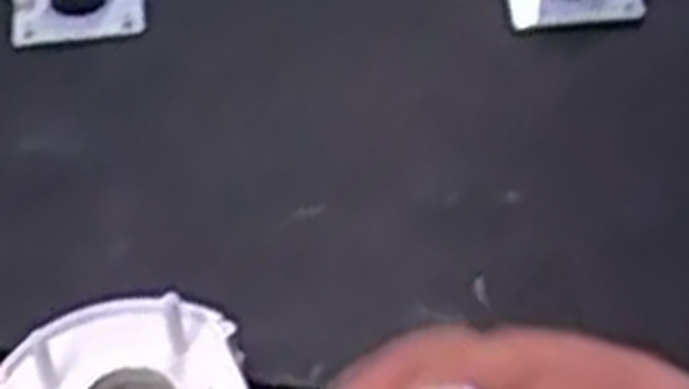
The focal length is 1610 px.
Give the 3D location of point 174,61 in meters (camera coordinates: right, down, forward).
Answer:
(-0.056, -0.044, 0.530)

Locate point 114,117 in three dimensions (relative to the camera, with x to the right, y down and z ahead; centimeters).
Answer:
(-7.3, -2.5, 51.1)

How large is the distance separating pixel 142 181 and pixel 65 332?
3.59 inches

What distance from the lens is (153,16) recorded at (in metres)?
0.555

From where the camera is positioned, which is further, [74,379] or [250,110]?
[250,110]

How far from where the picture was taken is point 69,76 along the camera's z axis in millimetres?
531

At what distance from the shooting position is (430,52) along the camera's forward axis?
550mm

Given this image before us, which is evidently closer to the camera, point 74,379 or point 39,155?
point 74,379

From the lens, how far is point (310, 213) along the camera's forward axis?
0.480 m

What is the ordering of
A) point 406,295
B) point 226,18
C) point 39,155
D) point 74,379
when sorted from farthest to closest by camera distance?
point 226,18 → point 39,155 → point 406,295 → point 74,379

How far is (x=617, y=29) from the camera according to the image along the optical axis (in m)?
0.554

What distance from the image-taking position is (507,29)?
0.566 m

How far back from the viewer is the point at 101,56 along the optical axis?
0.539m

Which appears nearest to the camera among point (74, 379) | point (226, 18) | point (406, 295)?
point (74, 379)

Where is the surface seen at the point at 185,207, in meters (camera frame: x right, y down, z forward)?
(-0.047, 0.004, 0.473)

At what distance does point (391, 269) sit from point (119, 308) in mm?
86

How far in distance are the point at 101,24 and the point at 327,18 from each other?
0.077 metres

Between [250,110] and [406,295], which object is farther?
[250,110]

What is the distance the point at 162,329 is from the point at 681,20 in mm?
262

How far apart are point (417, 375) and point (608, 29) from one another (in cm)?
28.3

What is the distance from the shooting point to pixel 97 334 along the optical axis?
40.4 cm

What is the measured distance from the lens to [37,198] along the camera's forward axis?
19.10 inches

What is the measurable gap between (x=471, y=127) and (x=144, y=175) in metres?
0.105
